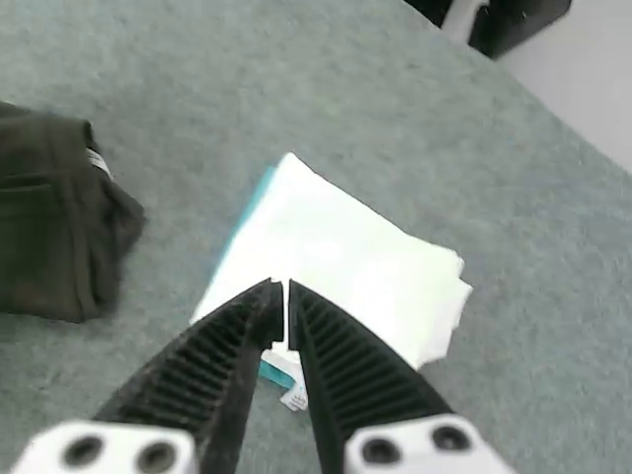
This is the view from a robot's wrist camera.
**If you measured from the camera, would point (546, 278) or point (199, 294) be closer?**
Point (199, 294)

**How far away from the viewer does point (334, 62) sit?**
About 0.380 m

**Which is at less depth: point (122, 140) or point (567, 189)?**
Point (122, 140)

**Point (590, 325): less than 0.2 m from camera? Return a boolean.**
False

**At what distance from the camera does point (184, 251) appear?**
About 0.320 m

